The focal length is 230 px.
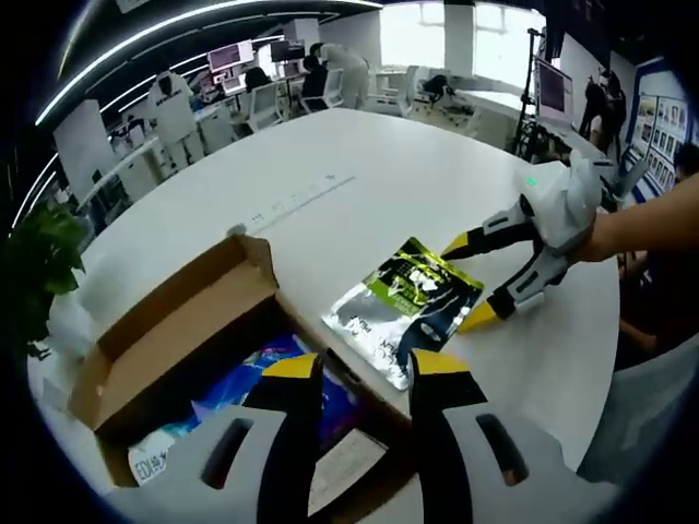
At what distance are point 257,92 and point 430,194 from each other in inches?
89.47

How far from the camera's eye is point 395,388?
0.185 metres

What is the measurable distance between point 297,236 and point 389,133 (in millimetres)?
471

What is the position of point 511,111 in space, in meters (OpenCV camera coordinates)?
(1.222, -1.123, 1.287)

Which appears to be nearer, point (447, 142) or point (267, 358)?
point (267, 358)

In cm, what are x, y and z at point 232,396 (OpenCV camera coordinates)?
(-9.6, 11.0, 13.0)

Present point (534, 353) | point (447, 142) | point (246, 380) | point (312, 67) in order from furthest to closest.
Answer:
point (312, 67), point (447, 142), point (534, 353), point (246, 380)

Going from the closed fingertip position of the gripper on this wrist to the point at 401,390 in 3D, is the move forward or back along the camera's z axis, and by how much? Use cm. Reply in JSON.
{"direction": "forward", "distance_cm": 5.9}

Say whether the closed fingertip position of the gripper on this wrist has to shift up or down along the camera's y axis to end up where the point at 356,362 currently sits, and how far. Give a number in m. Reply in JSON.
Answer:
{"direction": "down", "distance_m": 0.056}

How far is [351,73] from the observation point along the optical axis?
7.827 feet

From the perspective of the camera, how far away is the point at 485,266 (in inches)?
10.77

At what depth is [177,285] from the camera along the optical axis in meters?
0.226

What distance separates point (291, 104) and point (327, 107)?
1.018 metres

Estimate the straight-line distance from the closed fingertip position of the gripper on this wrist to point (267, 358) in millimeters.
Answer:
80

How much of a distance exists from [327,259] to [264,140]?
0.609m

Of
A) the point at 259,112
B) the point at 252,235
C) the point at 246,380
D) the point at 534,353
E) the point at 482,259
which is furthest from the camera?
the point at 259,112

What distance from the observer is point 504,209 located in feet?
1.161

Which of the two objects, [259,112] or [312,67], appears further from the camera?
[312,67]

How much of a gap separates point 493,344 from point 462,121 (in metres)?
3.950

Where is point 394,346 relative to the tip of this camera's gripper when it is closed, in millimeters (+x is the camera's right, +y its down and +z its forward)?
(38, 42, 88)

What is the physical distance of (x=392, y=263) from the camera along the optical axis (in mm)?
286

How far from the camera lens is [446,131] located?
0.645m

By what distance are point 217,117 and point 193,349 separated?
3034 mm

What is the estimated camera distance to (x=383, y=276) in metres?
0.274

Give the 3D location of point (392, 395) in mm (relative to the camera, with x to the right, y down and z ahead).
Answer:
(31, 131, 181)

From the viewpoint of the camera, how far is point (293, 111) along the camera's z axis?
2.940 metres
